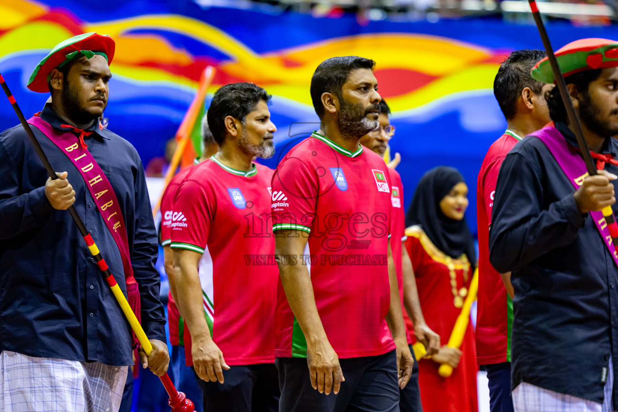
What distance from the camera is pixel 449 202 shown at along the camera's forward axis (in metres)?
12.4

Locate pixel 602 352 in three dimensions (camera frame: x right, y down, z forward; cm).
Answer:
(97, 49, 517)

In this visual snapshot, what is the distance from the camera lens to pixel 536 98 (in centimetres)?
780

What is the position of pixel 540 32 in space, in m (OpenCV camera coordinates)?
(0.77, -0.58, 5.19)

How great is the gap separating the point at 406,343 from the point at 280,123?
11649mm

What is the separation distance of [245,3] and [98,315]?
44.8 feet

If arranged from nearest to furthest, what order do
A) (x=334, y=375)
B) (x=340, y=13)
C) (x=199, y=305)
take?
(x=334, y=375) < (x=199, y=305) < (x=340, y=13)

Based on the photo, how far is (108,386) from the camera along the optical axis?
654 cm

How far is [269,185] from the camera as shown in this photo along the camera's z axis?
9157 millimetres

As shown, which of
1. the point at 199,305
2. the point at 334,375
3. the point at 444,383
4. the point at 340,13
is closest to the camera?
the point at 334,375

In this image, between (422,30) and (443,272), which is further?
(422,30)

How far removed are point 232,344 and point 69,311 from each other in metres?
2.17

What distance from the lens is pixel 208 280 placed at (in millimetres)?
8662

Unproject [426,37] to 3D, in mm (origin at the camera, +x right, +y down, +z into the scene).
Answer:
(1534, -2199, 20384)

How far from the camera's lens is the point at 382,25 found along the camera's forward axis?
2015 cm

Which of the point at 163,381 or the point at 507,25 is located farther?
the point at 507,25

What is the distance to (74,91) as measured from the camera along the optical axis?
6778 mm

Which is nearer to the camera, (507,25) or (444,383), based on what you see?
(444,383)

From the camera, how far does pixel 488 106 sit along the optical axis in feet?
66.6

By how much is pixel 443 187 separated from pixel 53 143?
6292 millimetres

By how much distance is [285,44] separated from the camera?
19799 millimetres

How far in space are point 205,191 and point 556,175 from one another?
3.39 meters

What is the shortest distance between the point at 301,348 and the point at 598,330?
6.39ft
